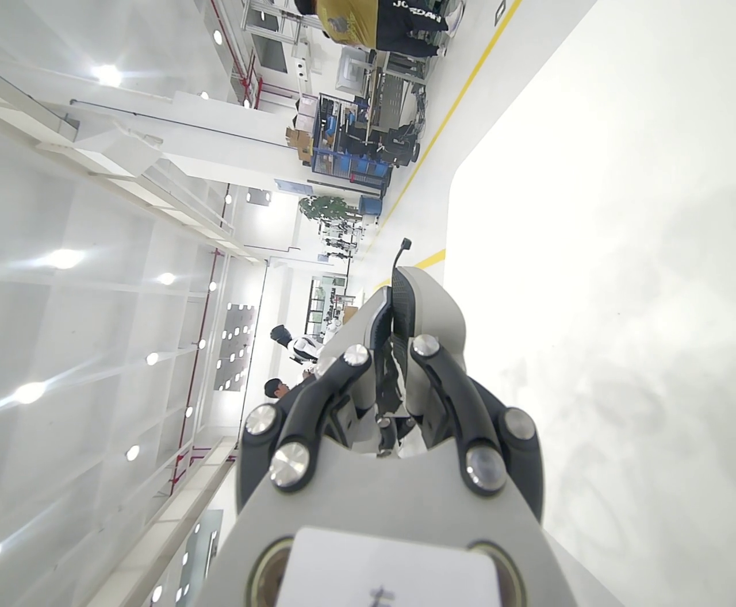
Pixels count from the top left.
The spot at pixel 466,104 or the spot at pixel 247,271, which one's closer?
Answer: The spot at pixel 466,104
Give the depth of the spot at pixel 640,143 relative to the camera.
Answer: Around 0.23 meters
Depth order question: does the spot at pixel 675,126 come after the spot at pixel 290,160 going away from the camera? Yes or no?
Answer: No
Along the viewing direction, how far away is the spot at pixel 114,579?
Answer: Around 4.21 meters
